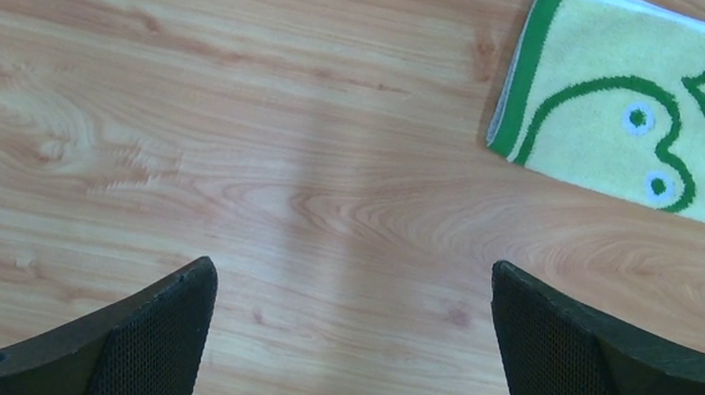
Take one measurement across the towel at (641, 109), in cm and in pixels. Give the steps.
Real size ≈ 12.2 cm
Edges: (612, 195), (675, 12)
Size in pixels = sqrt((675 - 612)^2 + (195 - 12)^2) = 194 px
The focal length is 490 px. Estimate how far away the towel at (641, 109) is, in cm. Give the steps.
Distance from the camera = focal length * real size / size in pixels = 490 * 12.2 / 194 = 30.8 cm
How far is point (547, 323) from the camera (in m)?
0.105
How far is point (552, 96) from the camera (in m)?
0.304
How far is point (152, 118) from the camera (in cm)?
30.5
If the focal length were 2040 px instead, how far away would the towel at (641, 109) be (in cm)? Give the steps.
Distance from the camera = focal length * real size / size in pixels = 2040 * 12.2 / 194 = 128.3 cm
